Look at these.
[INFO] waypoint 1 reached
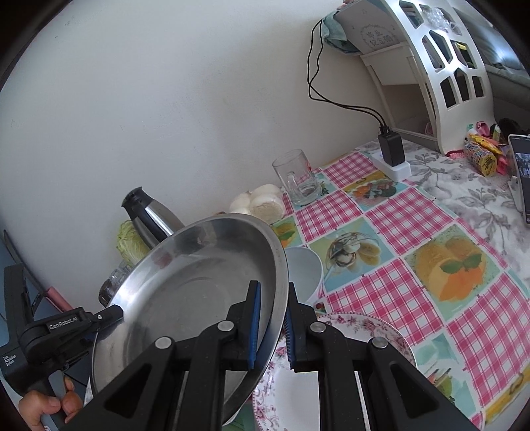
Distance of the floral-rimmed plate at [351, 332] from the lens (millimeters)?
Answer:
about 205 millimetres
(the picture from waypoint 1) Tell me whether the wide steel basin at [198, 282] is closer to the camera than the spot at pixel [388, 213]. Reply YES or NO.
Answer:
YES
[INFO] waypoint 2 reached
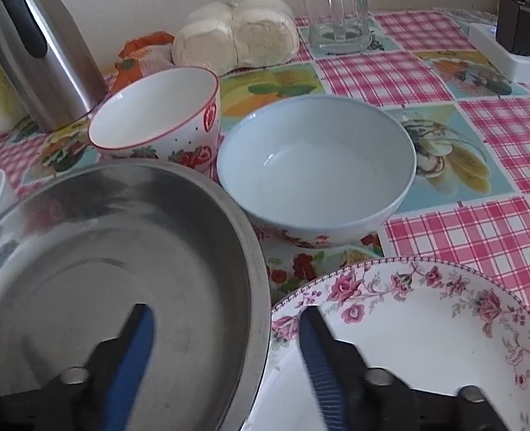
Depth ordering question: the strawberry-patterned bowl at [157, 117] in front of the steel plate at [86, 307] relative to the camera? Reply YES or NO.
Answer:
NO
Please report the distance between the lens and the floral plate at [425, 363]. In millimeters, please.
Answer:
about 147 millimetres
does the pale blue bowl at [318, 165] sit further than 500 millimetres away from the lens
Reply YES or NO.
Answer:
NO
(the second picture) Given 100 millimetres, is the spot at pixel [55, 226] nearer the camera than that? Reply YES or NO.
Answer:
NO
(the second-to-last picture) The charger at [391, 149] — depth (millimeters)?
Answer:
about 331 millimetres
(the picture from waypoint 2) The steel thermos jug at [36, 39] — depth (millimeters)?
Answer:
about 275 millimetres
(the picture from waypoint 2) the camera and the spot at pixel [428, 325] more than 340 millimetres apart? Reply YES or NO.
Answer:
NO
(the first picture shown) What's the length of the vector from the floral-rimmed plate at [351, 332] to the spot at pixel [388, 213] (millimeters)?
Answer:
about 221 millimetres
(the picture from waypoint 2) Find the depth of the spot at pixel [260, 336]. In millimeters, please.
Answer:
about 119 millimetres
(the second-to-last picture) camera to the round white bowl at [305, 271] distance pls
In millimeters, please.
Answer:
about 289 millimetres
